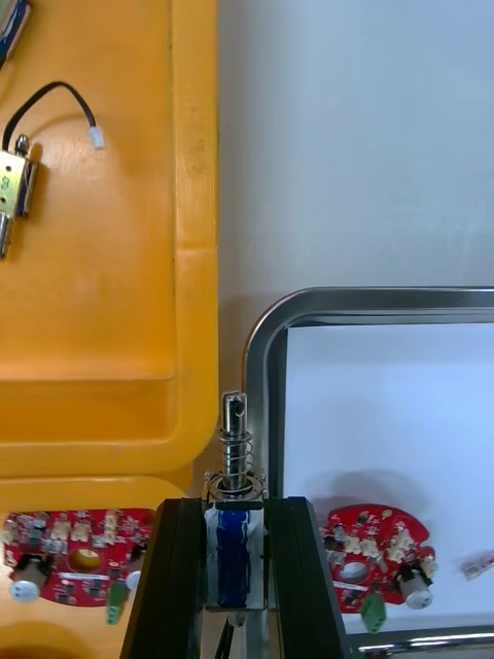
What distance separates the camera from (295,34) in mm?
207

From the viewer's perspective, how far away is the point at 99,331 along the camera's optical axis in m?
0.221

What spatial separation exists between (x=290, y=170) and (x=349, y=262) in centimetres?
6.0

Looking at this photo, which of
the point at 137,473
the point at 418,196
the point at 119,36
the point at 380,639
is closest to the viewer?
the point at 137,473

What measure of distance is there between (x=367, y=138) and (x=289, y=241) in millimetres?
69

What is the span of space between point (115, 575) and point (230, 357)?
14.7 cm

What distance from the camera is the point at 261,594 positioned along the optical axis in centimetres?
9.3

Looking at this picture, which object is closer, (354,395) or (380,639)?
(354,395)

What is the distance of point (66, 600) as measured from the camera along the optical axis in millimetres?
242

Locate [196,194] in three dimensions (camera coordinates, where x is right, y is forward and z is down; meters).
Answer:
(-0.015, 0.151, -0.047)

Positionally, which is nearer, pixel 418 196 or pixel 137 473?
pixel 137 473

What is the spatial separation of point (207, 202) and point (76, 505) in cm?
13.4

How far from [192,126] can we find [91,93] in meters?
0.090

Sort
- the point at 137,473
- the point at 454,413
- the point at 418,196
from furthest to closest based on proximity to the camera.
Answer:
the point at 454,413
the point at 418,196
the point at 137,473

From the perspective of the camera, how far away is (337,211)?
0.223m

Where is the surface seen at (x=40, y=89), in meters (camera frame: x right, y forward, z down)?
(-0.098, 0.199, -0.115)

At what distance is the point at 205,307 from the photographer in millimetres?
158

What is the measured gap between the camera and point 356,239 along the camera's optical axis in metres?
0.226

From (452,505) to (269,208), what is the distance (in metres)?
0.219

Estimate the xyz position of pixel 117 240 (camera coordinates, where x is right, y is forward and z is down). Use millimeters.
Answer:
(-64, 215, -42)

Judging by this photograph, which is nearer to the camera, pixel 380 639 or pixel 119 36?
pixel 119 36

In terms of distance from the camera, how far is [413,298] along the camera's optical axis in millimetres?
202

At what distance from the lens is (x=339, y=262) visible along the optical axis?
0.227 metres
